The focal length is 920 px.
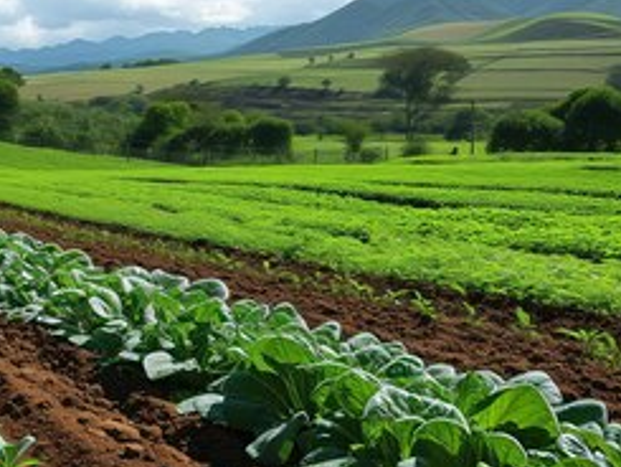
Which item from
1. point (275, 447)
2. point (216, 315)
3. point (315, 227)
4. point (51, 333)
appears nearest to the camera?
point (275, 447)

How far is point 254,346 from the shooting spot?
5.28 meters

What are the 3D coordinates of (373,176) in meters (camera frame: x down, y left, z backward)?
(-2.33, -2.46, -37.71)

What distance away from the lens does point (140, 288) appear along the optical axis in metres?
7.66

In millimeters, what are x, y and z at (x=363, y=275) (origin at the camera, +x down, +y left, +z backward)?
(588, -728, -13578)

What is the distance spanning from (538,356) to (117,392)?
3757 mm

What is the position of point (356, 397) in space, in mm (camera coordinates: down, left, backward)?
(810, -211, -4747)

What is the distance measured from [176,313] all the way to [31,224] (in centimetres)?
1496

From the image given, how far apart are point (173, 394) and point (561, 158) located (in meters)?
44.2

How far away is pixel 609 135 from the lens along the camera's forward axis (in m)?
70.4

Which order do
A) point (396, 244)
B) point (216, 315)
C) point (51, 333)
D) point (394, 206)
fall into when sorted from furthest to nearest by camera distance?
point (394, 206) > point (396, 244) > point (51, 333) > point (216, 315)

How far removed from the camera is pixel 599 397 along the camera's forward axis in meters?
6.96

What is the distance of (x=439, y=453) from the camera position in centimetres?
392

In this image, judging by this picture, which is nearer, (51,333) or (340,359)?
(340,359)

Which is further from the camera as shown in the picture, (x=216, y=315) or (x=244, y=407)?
(x=216, y=315)

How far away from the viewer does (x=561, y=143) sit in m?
73.3

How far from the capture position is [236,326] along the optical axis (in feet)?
20.6

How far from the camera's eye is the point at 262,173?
4505 cm

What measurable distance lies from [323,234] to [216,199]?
10373mm

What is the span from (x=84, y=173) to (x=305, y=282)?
36.5m

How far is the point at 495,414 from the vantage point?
4352mm

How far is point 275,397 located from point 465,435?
1680 mm

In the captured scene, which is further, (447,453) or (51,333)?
(51,333)
